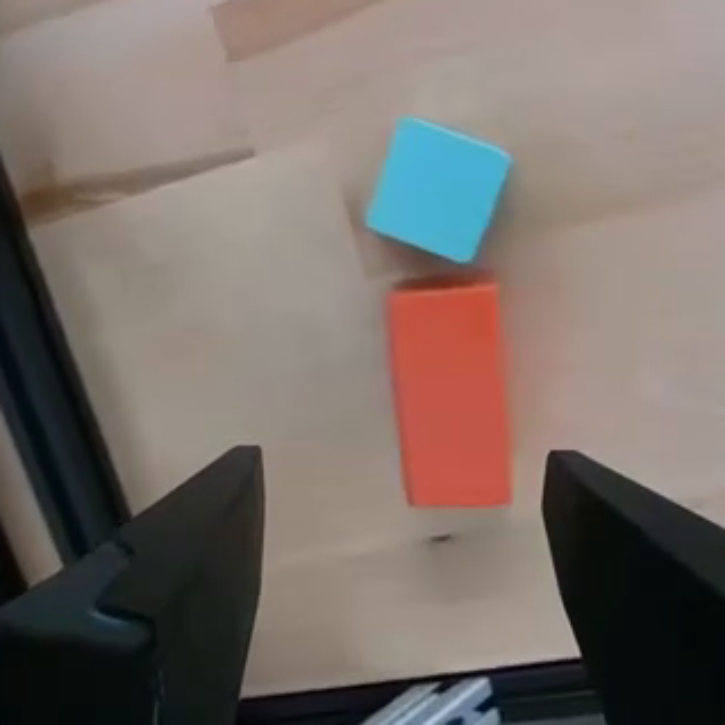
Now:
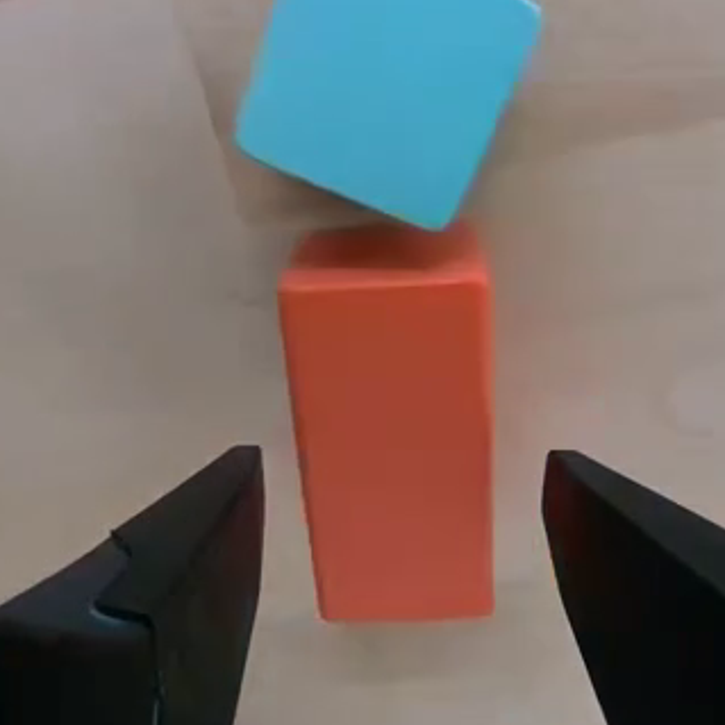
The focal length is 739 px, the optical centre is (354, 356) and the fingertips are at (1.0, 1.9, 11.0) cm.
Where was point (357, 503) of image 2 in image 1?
[429, 430]
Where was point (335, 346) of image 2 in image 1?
[414, 331]
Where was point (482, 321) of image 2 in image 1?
[494, 314]
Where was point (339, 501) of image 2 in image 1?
[418, 428]
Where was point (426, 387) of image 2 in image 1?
[465, 355]
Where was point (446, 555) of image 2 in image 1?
[481, 464]
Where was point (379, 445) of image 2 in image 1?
[440, 392]
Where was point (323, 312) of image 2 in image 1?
[408, 311]
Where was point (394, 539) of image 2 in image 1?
[450, 454]
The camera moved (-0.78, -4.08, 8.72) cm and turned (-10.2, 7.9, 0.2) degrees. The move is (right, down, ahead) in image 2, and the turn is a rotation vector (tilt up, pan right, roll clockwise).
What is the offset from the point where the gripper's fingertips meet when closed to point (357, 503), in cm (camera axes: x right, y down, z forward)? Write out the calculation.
In image 1: (429, 430)
Lens distortion: small
Without the rotation = (429, 430) rotated by (10.2, -7.9, -0.2) degrees = (327, 298)
Disparity in y = 298 − 503 = -205 px
Pixels from centre = 298 − 356 = -58 px
Depth = (focal length × move down − pixels from centre × move ahead) ÷ disparity = (739 × (-4.08) − (-58) × 8.72) ÷ (-205) = (-3015.12 − (-505.76)) ÷ (-205) = -2509.36 ÷ (-205) = 12.2 cm
Right of the camera = (x − centre x) × depth ÷ focal length = (357 − 354) × 12.2 ÷ 739 = 0.0 cm
Down from the camera = (y − centre y) × depth ÷ focal length = (503 − 356) × 12.2 ÷ 739 = 2.4 cm
From the fingertips = (right, down, depth) − fingertips = (0.0, 2.4, 12.2) − (1.0, 1.9, 11.0) = (-1.0, 0.5, 1.2) cm
Is that point where the fingertips would close? maybe
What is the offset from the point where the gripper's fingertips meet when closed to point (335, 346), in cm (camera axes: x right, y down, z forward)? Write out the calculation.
In image 1: (414, 331)
Lens distortion: small
Without the rotation = (414, 331) rotated by (10.2, -7.9, -0.2) degrees = (312, 197)
Disparity in y = 197 − 346 = -149 px
Pixels from centre = 197 − 356 = -159 px
Depth = (focal length × move down − pixels from centre × move ahead) ÷ disparity = (739 × (-4.08) − (-159) × 8.72) ÷ (-149) = (-3015.12 − (-1386.48)) ÷ (-149) = -1628.64 ÷ (-149) = 10.9 cm
Right of the camera = (x − centre x) × depth ÷ focal length = (335 − 354) × 10.9 ÷ 739 = -0.3 cm
Down from the camera = (y − centre y) × depth ÷ focal length = (346 − 356) × 10.9 ÷ 739 = -0.1 cm
From the fingertips = (right, down, depth) − fingertips = (-0.3, -0.1, 10.9) − (1.0, 1.9, 11.0) = (-1.3, -2.0, -0.1) cm
Is that point where the fingertips would close? no
